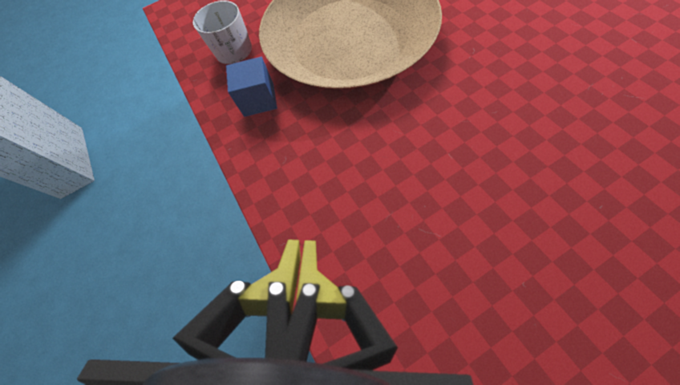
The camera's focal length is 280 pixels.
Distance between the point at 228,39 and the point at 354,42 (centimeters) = 18.6 centimeters
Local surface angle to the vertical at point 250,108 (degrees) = 0 degrees
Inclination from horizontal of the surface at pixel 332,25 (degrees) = 0 degrees
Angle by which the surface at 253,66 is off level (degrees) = 0 degrees
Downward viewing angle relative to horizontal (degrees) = 66 degrees
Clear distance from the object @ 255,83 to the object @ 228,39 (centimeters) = 6.1 centimeters
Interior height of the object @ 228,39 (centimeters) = 5.3 centimeters
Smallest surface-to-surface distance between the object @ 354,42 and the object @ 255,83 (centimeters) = 0.8 centimeters
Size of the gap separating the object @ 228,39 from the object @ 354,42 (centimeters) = 2.4 centimeters
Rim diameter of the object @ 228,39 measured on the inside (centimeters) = 6.6 centimeters
